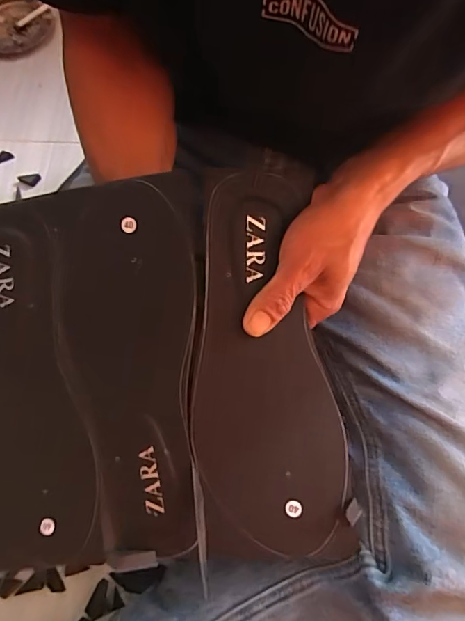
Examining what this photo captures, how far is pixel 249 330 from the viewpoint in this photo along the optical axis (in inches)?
10.82

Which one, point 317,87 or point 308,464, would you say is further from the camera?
point 317,87

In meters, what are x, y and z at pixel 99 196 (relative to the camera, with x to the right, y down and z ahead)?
(-0.091, -0.078, 0.289)

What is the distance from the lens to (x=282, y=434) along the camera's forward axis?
0.279 m

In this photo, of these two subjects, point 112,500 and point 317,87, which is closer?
point 112,500

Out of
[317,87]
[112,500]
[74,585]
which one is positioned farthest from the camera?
[74,585]

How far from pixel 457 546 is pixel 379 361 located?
0.126 meters

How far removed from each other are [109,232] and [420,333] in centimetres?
24.2

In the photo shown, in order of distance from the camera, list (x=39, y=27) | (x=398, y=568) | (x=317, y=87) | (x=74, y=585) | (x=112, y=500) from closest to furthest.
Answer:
(x=398, y=568) → (x=112, y=500) → (x=317, y=87) → (x=74, y=585) → (x=39, y=27)

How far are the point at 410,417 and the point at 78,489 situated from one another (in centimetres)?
24.0

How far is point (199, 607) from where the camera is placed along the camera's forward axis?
0.310 m

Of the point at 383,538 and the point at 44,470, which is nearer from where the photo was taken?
the point at 383,538

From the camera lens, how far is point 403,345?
1.037 ft

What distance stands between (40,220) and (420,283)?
0.298 m

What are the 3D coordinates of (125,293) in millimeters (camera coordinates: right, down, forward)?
(-74, -12, 291)

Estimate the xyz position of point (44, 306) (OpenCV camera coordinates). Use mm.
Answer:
(-133, -3, 300)

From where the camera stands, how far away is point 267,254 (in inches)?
11.35

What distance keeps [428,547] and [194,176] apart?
10.89 inches

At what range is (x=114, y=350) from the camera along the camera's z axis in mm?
294

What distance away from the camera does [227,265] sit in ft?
0.940

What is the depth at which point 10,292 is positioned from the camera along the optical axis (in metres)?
0.303

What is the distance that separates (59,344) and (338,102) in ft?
0.898

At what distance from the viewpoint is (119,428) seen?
29.1 centimetres
